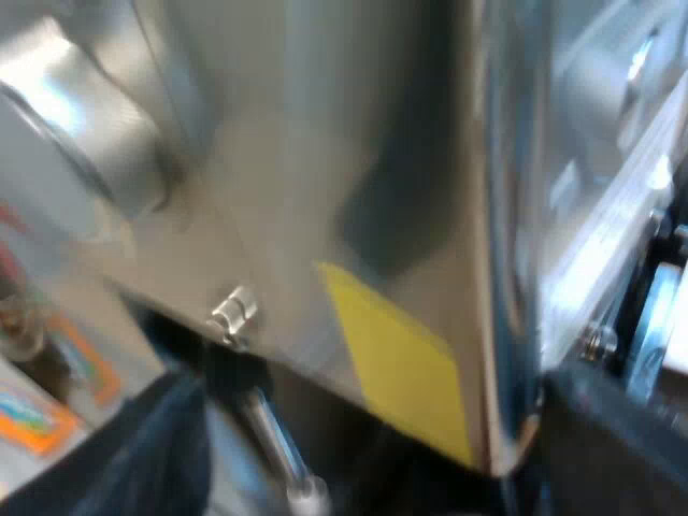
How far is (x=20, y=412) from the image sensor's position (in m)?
0.363

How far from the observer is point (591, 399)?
10.0 cm

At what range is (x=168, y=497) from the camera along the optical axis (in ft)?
0.327

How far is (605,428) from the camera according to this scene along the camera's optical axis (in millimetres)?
93

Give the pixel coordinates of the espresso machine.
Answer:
[323,161]

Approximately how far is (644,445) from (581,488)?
0.059 feet

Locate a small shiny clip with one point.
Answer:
(233, 313)

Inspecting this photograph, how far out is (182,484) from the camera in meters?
0.106

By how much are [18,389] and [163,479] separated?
322mm

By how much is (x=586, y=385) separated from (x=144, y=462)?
0.068m

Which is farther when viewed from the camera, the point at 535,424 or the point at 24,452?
the point at 24,452

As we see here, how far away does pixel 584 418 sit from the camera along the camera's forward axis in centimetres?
9.8

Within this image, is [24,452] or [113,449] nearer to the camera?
[113,449]

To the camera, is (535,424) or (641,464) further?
(535,424)

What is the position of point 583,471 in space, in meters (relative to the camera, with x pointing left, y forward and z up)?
(-0.035, 0.100, -0.030)

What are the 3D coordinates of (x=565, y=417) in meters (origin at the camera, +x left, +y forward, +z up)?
(-0.034, 0.105, -0.023)

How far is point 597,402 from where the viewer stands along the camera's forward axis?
99 millimetres

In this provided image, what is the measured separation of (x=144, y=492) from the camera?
0.296ft
